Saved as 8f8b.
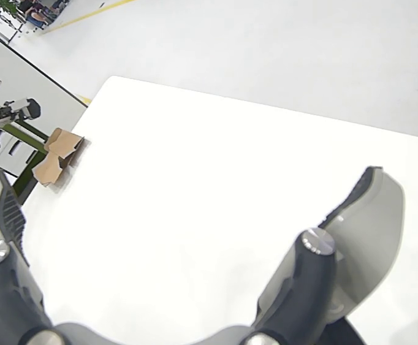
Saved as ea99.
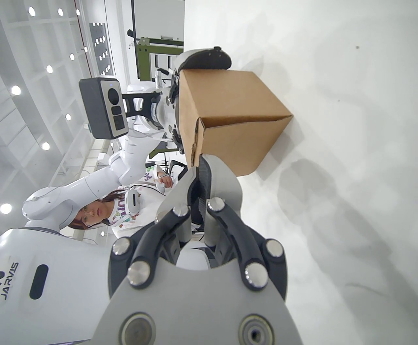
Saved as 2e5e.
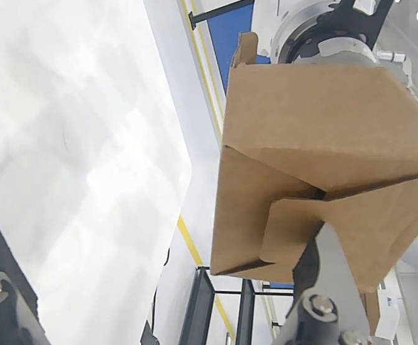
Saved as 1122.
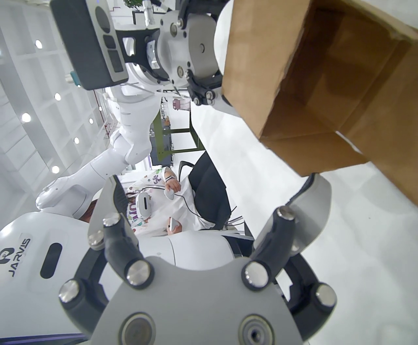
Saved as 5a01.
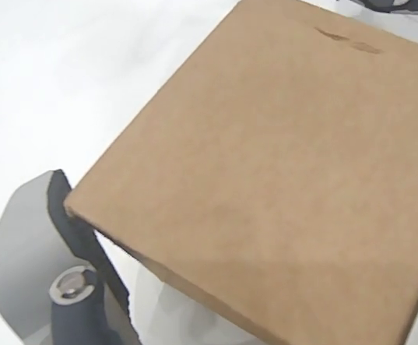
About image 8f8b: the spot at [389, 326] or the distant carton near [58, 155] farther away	The distant carton near [58, 155].
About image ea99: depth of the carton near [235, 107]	12.0 cm.
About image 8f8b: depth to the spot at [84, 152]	68.6 cm.
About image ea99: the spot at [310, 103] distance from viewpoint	10.6 cm.
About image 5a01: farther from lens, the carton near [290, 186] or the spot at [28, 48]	The spot at [28, 48].
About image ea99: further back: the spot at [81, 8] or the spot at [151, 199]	The spot at [81, 8].
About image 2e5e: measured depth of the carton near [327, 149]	10.6 cm.
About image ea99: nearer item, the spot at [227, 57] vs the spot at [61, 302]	The spot at [227, 57].
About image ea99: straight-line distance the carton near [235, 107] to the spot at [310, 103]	5.2 cm.
